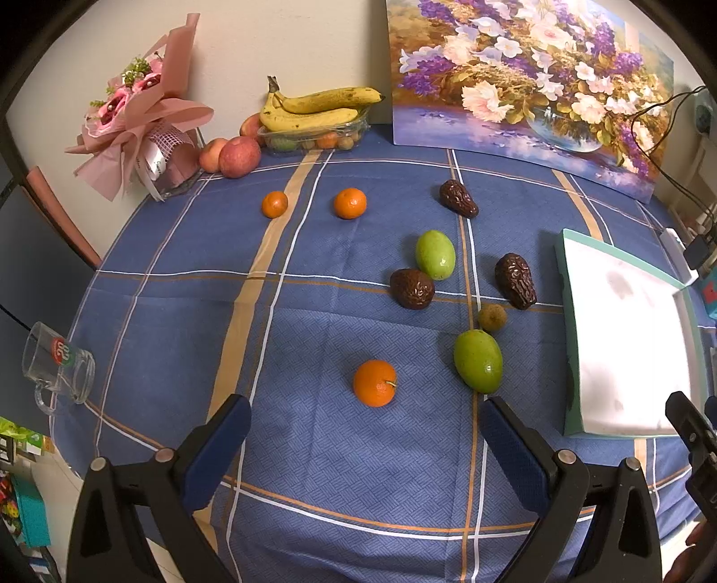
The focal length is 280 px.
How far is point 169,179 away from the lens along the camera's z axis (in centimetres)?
37.6

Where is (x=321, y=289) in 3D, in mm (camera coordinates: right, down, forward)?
(-41, -26, 269)

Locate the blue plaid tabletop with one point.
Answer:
(179, 287)

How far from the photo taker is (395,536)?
0.16 metres

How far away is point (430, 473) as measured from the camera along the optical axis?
18.3 cm

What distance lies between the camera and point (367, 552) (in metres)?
0.15

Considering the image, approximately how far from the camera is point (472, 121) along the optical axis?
338 mm

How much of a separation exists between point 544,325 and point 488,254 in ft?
0.32

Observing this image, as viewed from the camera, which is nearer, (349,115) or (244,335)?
(244,335)

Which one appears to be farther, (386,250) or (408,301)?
(386,250)

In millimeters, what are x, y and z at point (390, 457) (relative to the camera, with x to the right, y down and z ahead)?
(21, 109, 192)

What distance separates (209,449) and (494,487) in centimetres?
20.6

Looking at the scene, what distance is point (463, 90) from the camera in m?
0.30

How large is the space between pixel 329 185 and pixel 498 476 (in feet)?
1.27

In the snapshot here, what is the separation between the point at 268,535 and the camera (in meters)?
0.16

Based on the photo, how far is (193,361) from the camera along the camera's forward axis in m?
0.24

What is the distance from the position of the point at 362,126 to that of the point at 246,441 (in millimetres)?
472

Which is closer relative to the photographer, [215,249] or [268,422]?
[268,422]
